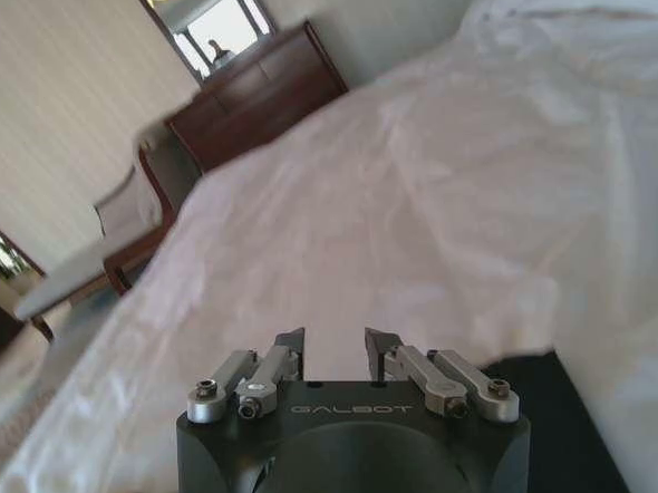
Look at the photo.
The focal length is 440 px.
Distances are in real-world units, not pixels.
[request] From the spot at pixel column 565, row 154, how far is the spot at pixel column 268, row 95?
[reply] Approximately 253.8 centimeters
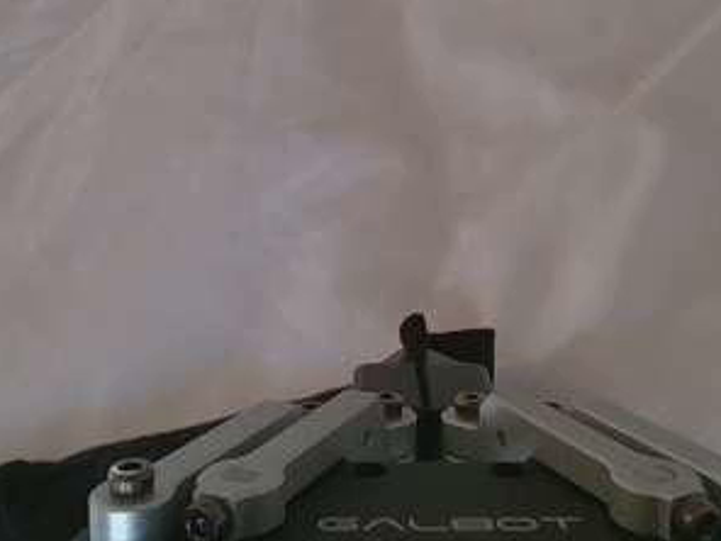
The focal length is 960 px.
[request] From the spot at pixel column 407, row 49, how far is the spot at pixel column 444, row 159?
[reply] Approximately 7.8 centimeters
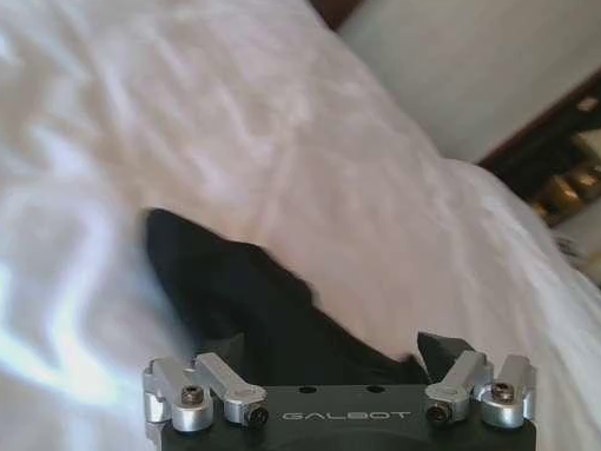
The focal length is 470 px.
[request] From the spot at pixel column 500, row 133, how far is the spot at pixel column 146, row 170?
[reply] Approximately 360.9 centimeters
